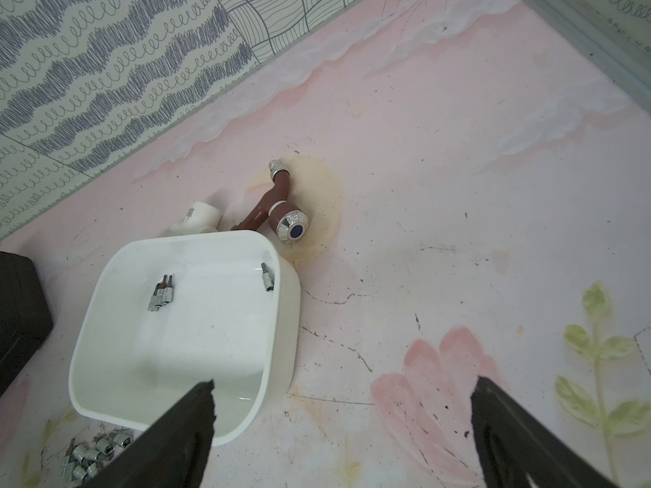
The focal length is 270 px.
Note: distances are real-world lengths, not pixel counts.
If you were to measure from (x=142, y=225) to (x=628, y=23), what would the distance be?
0.667 m

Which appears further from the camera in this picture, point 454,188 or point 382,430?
point 454,188

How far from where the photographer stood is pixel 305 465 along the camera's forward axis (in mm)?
244

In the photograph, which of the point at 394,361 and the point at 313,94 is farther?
the point at 313,94

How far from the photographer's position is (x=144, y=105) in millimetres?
488

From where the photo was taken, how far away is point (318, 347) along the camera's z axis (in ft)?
0.891

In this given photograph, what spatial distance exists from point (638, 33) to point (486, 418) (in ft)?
1.413

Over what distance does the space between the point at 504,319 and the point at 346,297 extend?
138mm

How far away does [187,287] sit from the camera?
0.359 m

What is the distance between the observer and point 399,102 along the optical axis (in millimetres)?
321

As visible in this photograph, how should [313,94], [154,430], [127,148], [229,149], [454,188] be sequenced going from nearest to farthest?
[154,430] → [454,188] → [313,94] → [229,149] → [127,148]

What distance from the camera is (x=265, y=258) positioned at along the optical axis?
1.035 feet

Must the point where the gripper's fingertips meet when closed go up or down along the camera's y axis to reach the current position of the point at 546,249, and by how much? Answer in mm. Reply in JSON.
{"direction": "up", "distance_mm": 44}

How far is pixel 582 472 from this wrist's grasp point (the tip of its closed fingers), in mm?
63

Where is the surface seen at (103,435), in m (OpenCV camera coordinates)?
(-0.261, 0.212, 0.344)

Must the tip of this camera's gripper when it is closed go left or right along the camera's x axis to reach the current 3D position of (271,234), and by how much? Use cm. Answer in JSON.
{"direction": "left", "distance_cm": 7.1}

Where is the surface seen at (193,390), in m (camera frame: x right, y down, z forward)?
(-0.042, 0.043, 0.091)

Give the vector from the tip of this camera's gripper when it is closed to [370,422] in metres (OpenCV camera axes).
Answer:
(0.033, 0.093, 0.138)

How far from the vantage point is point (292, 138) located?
0.372 metres

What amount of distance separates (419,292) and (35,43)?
57.5 cm

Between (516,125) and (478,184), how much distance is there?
0.069 m

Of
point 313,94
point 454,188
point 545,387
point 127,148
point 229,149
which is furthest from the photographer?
point 127,148

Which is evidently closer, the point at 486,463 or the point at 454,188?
the point at 486,463

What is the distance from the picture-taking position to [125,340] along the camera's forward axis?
347 mm

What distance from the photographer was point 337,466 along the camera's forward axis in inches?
9.20

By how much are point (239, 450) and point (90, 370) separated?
0.602 ft

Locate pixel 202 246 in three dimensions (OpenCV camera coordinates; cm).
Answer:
(-13.1, 0.2, 30.4)
